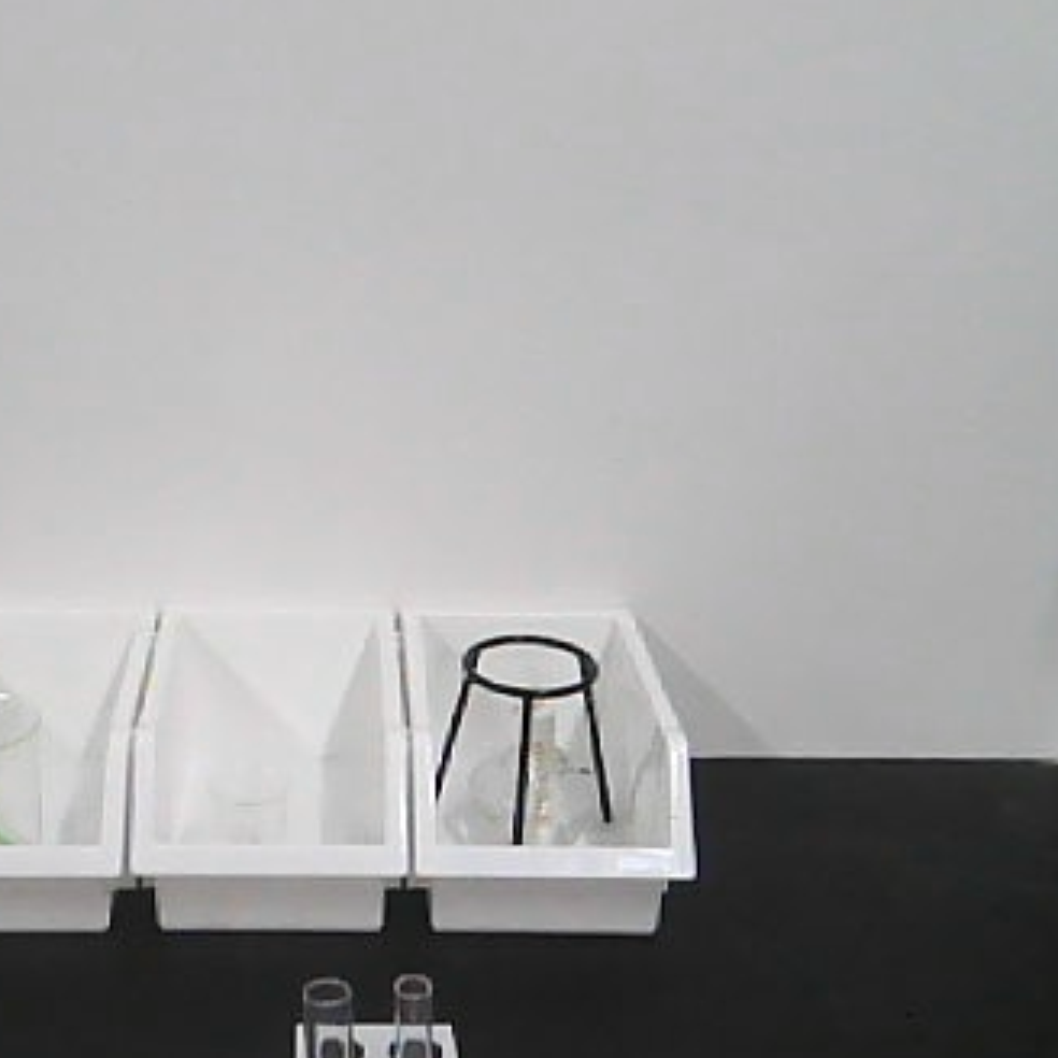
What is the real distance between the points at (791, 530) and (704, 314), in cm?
15.9
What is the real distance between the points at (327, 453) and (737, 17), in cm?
35.7
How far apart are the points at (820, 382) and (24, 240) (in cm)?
51.3
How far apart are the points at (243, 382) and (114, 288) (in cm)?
9.9
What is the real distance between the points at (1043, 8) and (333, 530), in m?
0.524
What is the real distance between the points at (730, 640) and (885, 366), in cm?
20.4
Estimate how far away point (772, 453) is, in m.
1.037
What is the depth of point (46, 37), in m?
0.941
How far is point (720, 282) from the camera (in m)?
0.997
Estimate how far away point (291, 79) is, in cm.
94.5
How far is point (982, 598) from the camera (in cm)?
108.5
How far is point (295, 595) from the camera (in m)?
1.080
